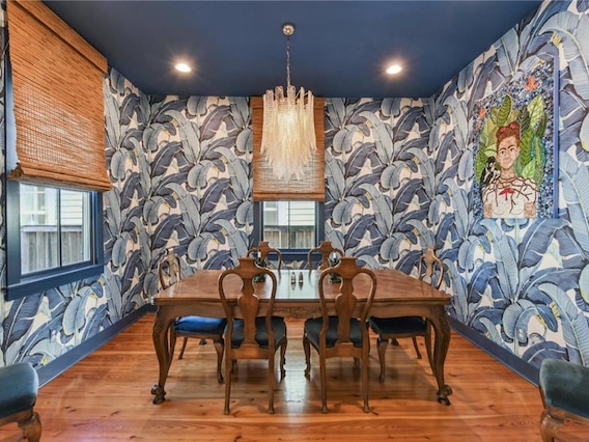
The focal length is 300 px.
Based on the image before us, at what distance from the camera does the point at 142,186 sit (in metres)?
3.77

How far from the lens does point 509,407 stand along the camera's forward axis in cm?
203

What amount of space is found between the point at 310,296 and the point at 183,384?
124cm

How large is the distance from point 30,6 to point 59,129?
2.72ft

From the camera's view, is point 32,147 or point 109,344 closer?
point 32,147

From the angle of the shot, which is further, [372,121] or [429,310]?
[372,121]

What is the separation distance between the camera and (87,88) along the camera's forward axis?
2.70 meters

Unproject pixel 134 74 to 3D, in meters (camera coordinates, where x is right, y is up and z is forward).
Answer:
(-1.75, 1.60, 3.25)

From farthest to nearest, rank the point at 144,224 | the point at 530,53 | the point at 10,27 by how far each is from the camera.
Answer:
1. the point at 144,224
2. the point at 530,53
3. the point at 10,27

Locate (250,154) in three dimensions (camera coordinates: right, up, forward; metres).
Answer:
(-0.58, 0.88, 3.94)

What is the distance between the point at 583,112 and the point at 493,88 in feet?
3.30

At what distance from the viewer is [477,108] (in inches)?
118

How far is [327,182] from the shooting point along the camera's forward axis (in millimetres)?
3981

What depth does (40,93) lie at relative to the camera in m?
2.21

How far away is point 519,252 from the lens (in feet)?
8.11

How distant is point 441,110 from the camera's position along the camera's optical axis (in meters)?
3.70

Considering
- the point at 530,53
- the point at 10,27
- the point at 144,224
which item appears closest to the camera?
the point at 10,27

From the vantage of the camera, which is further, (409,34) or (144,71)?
(144,71)

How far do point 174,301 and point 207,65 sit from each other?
240cm

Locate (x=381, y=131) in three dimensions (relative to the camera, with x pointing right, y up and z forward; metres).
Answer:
(1.15, 1.19, 3.99)

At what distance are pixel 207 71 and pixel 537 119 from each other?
9.92ft

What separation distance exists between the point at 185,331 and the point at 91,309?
1.25 metres

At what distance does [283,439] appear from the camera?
1.73 meters
